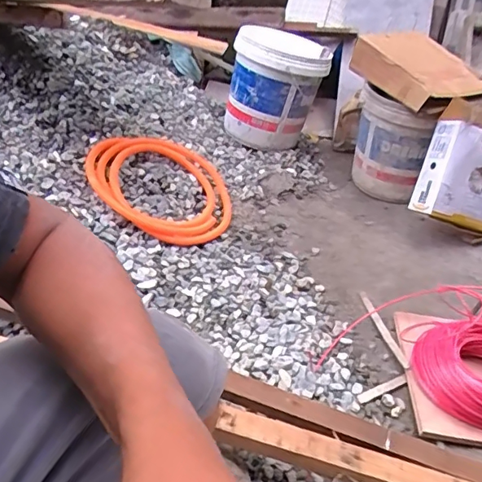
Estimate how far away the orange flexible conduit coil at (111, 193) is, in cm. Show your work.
Edge pixels: (95, 144), (225, 231)
Physical size ≈ 43.2 cm
Apparent size = √((225 - 95)² + (231 - 144)²) = 156 px
Focal length ≈ 500 px
Depth = focal length · physical size / apparent size = 500 · 43.2 / 156 = 138.5 cm
